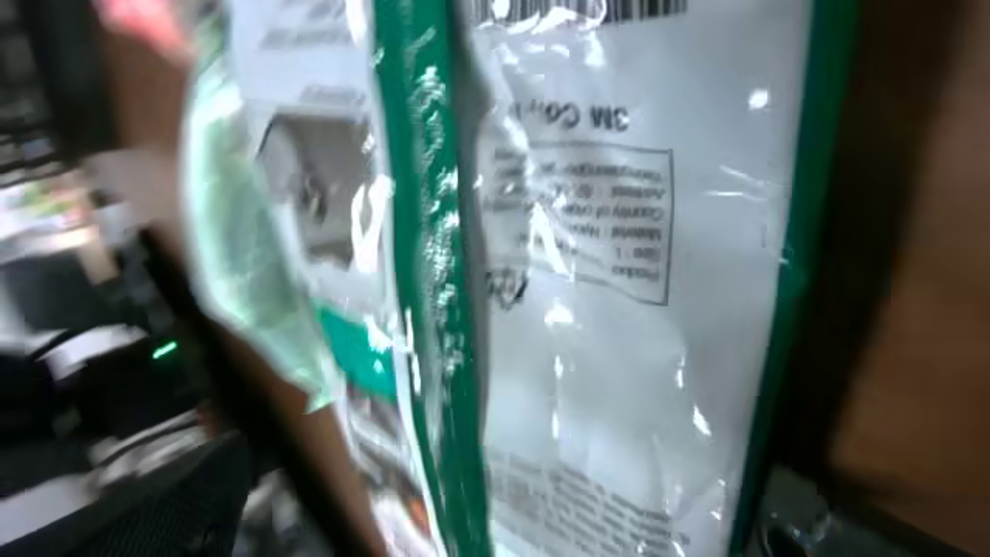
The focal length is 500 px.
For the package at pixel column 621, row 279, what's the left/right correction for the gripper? right 0.020 meters
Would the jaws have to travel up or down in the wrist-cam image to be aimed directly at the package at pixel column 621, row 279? up
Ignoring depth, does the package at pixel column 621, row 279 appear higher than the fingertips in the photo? yes
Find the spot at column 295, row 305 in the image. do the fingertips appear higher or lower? lower
